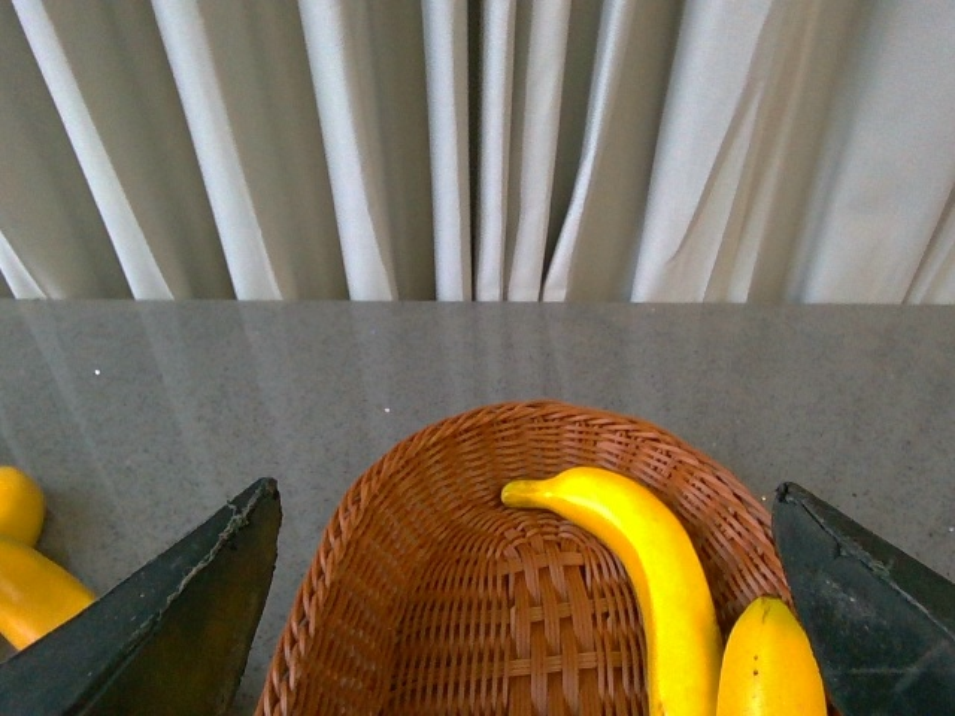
Operator: After going 9 inches forward, am I still short of the wicker basket at pixel <445, 600>? Answer yes or no.
Robot: no
Operator: Up or down from the gripper's aim in the wrist cam: how far to the wicker basket at pixel <445, 600>? (in inches)
Robot: 8.5 inches down
Operator: How far do I need to slide sideways to line up with the wicker basket at pixel <445, 600>? (in inches)
Robot: 1.1 inches left
